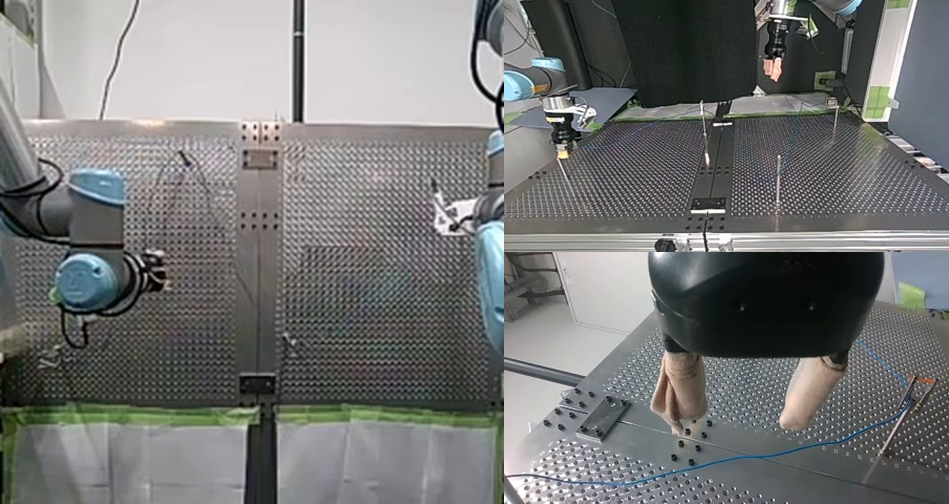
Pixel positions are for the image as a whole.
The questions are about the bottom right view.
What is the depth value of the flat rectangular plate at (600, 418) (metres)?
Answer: 0.575 m
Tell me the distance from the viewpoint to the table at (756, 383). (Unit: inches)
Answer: 27.1 in
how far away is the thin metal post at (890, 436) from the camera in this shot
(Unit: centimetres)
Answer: 53.3 cm
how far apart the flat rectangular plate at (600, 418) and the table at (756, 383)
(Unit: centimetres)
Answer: 31.7 cm
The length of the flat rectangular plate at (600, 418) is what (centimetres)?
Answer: 9.9 cm
